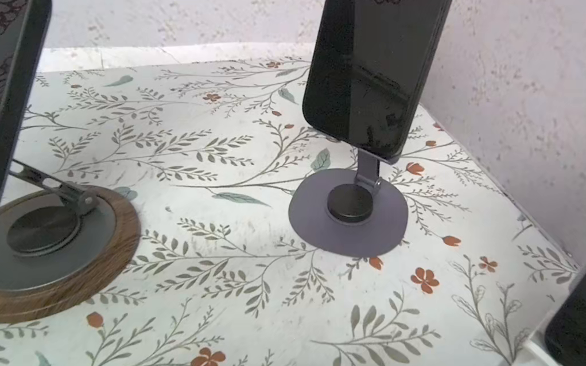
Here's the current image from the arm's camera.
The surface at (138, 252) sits 24.2 centimeters from the camera.
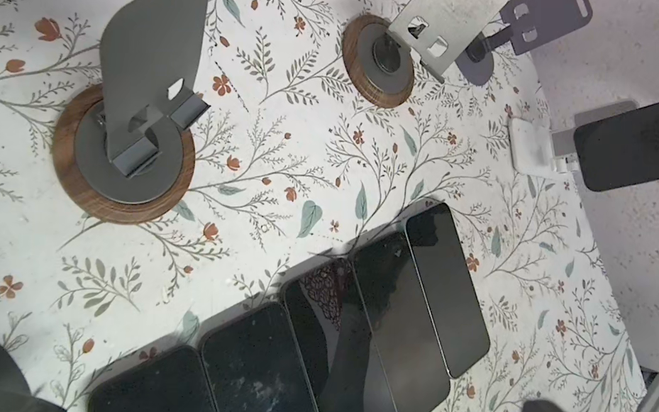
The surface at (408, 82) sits 49.3 centimeters from the camera.
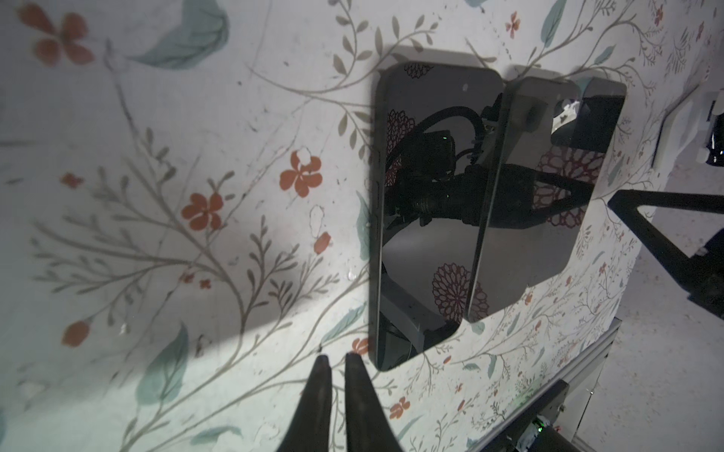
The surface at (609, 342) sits 45.9 centimeters from the camera.
